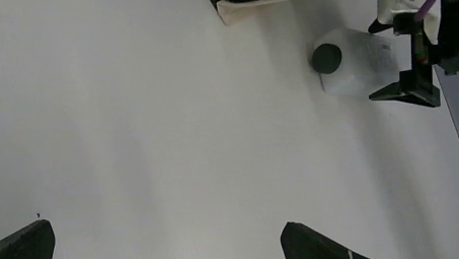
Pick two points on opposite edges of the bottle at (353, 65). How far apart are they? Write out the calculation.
True size ≈ 8.1 cm
Endpoints: (349, 96), (359, 31)
Size in pixels = sqrt((359 - 349)^2 + (96 - 31)^2) = 66 px
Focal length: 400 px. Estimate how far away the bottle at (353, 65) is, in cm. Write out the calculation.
Distance from the camera = focal length * true size / size in pixels = 400 * 8.1 / 66 = 49.1 cm
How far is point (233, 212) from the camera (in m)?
0.396
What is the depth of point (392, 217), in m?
0.524
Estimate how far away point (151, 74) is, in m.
0.386
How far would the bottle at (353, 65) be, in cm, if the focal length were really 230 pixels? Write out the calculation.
Distance from the camera = focal length * true size / size in pixels = 230 * 8.1 / 66 = 28.2 cm
